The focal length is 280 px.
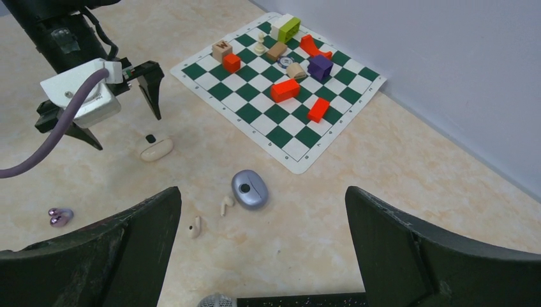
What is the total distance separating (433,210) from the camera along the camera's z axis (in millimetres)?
458

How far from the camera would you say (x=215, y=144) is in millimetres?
470

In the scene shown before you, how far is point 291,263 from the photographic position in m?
0.386

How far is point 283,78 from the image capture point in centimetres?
56.9

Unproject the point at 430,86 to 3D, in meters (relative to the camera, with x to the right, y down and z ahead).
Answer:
(0.317, -0.137, 0.543)

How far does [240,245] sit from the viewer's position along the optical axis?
0.389 meters

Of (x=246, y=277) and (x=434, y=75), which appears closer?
(x=246, y=277)

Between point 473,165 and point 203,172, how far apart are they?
0.499 meters

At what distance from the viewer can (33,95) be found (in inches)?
18.70

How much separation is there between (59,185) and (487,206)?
2.276ft

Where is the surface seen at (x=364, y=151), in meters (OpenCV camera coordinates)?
(0.171, -0.008, 0.503)

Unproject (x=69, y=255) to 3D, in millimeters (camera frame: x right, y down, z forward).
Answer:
(-48, 24, 66)

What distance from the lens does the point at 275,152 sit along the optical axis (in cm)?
47.5

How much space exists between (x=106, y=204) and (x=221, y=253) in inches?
7.16

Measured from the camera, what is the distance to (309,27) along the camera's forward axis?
66.4 cm

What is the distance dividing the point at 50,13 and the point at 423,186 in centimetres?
56.1

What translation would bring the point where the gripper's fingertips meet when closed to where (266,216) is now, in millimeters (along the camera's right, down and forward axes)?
(-3, 71, 267)

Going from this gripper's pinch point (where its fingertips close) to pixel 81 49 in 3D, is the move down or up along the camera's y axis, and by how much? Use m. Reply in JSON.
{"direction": "up", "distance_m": 0.133}

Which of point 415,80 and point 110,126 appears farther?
point 415,80

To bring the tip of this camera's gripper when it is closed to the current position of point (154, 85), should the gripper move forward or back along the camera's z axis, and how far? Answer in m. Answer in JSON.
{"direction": "forward", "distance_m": 0.191}

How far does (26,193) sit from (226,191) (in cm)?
28.3

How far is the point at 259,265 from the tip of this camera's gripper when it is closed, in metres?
0.264

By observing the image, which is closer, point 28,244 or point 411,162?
point 28,244

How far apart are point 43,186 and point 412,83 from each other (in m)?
0.675

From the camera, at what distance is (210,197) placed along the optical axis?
1.378 feet

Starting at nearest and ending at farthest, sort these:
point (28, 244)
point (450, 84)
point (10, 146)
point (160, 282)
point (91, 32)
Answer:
1. point (160, 282)
2. point (91, 32)
3. point (28, 244)
4. point (10, 146)
5. point (450, 84)

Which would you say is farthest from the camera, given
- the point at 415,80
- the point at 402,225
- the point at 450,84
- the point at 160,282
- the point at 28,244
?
the point at 415,80
